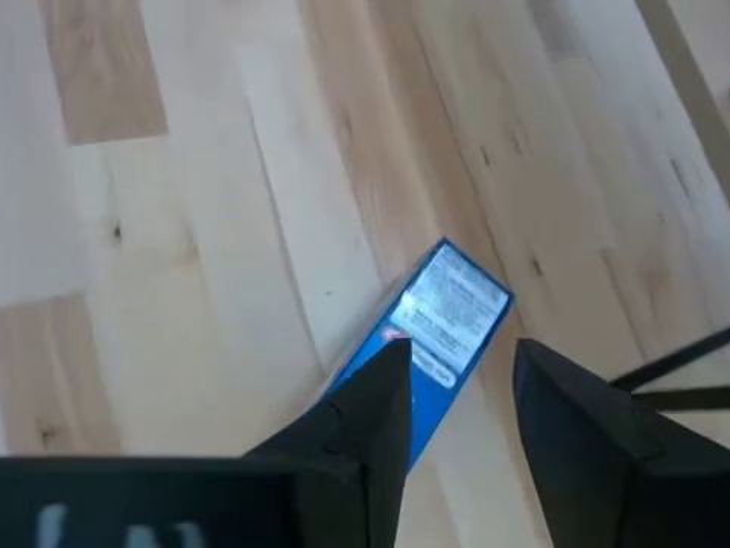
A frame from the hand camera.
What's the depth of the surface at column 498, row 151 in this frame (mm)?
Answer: 320 mm
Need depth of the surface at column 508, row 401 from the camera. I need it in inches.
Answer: 10.9 in
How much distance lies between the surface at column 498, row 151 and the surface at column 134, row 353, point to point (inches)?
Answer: 9.5 in
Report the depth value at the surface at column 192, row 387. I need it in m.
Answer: 0.241 m
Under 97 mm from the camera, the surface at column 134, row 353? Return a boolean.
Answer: False
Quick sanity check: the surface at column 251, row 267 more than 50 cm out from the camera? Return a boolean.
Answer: False
